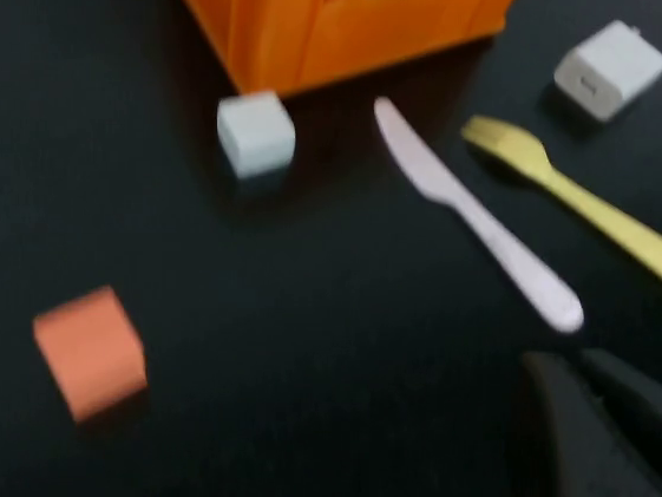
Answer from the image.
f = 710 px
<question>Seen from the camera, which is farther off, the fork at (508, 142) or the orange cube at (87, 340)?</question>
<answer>the fork</answer>
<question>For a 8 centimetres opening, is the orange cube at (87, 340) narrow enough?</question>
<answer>yes</answer>
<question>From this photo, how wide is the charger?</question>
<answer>approximately 6.0 centimetres</answer>
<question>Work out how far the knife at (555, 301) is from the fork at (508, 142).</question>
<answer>approximately 11.3 centimetres</answer>
